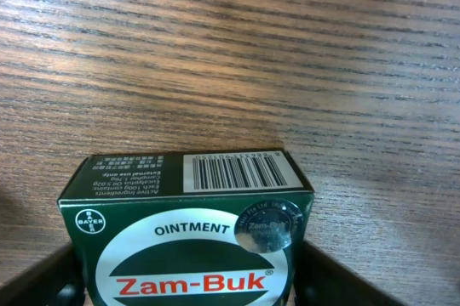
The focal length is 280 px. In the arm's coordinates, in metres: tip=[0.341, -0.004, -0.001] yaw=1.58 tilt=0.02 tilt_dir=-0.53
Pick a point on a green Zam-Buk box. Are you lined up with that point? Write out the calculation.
Green Zam-Buk box: at (186, 220)
Where the gripper would land: (190, 251)
Offset right in the picture ≈ -0.001 m
Offset up in the picture ≈ 0.026 m
Picture right, in the arm's axes = (cos(yaw), sin(yaw)) = (cos(1.58), sin(1.58)) = (-0.009, 1.000)
Picture up, in the arm's axes = (-sin(yaw), cos(yaw)) = (-1.000, -0.009)
Move = offset right × picture right + offset up × picture up = -0.001 × (-0.009, 1.000) + 0.026 × (-1.000, -0.009) = (-0.026, -0.001) m
Goal = tip + move = (0.341, -0.004) + (-0.026, -0.001) = (0.315, -0.005) m
Length of the move = √((-0.026)² + (-0.001)²) = 0.026 m
Lined up (within 0.02 m)? 0.026 ≥ 0.02, so no
